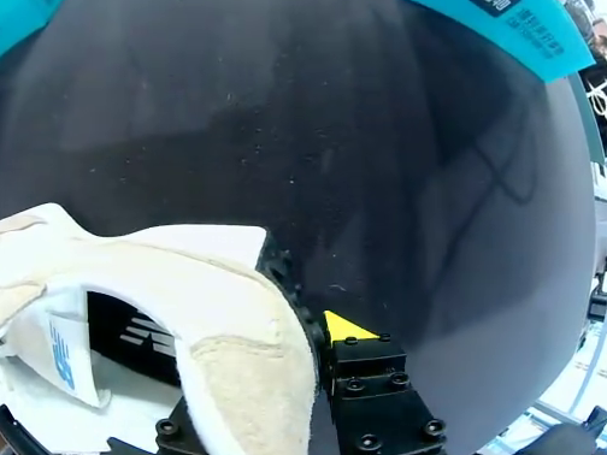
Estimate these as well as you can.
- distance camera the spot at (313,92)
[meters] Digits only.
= 0.157
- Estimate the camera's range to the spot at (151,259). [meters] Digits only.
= 0.067
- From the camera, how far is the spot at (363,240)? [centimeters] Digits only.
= 16.5
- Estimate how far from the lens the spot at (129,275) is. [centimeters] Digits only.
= 6.1
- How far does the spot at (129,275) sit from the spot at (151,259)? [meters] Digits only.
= 0.009
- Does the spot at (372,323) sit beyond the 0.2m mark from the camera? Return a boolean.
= False
